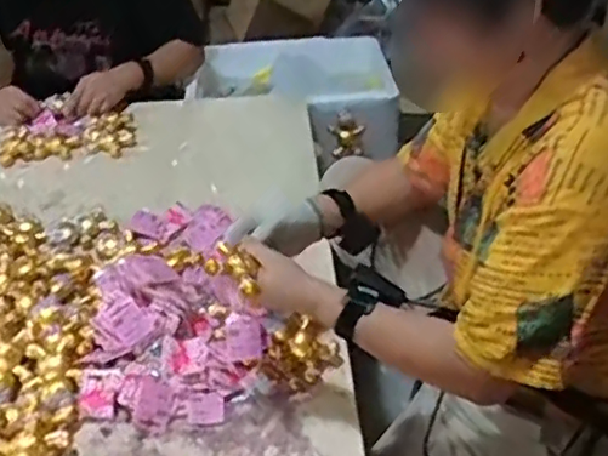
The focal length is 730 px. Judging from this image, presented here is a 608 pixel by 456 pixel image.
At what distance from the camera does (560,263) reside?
0.71 metres

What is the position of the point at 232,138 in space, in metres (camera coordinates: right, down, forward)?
(-0.131, -0.163, 1.340)

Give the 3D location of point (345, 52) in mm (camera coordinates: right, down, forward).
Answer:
(100, -424, 1774)

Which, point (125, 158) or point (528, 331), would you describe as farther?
point (125, 158)

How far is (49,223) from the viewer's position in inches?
49.24

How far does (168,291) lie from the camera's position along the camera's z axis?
1.02 m

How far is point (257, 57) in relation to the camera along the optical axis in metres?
1.91

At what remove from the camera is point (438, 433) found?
95.9 centimetres

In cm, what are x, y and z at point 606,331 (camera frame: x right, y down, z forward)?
(32.1, 11.0, 77.9)

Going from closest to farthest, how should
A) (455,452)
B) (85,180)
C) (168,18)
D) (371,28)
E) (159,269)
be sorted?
(455,452) → (159,269) → (85,180) → (168,18) → (371,28)

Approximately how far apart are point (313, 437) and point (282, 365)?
10.6 cm

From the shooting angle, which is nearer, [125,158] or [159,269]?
[159,269]

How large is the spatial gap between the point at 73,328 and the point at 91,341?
4.1 centimetres

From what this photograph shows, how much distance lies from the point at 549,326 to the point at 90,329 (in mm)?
609

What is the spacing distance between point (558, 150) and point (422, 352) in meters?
0.26

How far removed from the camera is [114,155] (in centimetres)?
143.7

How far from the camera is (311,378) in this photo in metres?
0.97

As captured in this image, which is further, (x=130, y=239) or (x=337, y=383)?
(x=130, y=239)

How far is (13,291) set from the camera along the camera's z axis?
107.2 cm

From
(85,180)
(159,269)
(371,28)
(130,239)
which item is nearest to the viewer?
(159,269)

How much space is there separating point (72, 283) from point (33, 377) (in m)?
0.21

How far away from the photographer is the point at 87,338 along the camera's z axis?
100.5 centimetres

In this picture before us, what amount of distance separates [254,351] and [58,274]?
0.37 m
